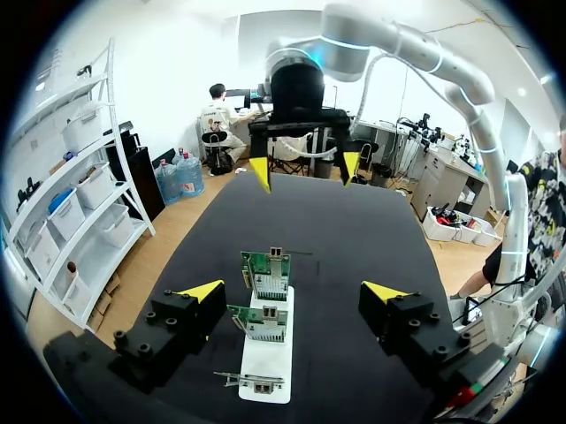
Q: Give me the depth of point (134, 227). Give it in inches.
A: Close to 47.3 inches.
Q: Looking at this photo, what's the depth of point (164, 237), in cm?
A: I'd say 138.0 centimeters.
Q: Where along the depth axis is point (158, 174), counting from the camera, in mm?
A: Somewhere near 1533 millimeters.
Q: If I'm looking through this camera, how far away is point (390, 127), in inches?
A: Looks like 82.0 inches.
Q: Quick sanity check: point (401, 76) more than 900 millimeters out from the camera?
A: Yes
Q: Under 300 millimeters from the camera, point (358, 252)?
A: No
